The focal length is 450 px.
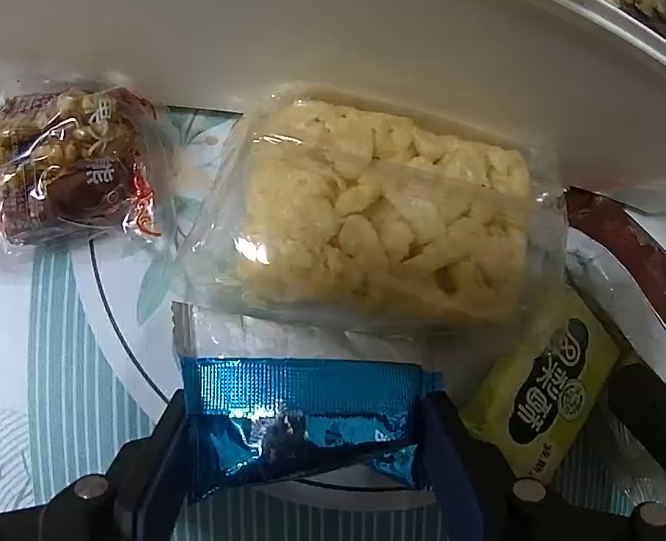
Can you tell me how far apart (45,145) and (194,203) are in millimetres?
50

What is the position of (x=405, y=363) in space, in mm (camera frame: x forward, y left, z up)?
(118, -20, -25)

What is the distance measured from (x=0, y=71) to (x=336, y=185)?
0.363ft

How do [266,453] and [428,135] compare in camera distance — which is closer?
[266,453]

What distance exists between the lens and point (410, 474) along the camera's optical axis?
0.112 m

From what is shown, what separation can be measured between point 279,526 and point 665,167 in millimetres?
177

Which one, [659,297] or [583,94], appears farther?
[659,297]

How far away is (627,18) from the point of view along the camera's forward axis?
7.0 cm

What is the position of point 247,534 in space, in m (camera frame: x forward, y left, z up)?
(0.117, 0.025, -0.079)

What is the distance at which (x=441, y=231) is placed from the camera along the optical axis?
118 mm

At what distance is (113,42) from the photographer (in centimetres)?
9.6

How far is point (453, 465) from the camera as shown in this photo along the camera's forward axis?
0.088 meters

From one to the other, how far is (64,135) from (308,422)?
0.325 feet

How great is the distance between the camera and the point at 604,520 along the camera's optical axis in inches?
2.63

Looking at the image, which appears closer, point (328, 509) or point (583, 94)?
point (583, 94)

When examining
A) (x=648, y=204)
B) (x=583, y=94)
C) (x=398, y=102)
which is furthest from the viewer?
(x=648, y=204)

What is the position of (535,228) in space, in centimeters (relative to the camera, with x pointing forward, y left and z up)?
(13.1, -6.3, 1.3)

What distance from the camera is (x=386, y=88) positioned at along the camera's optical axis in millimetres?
115

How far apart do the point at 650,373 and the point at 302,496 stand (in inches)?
4.65

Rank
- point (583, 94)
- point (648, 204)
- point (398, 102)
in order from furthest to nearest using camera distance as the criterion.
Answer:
point (648, 204) > point (398, 102) > point (583, 94)

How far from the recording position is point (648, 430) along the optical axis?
110mm

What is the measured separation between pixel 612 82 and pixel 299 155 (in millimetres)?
84

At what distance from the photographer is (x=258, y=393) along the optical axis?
0.106 meters
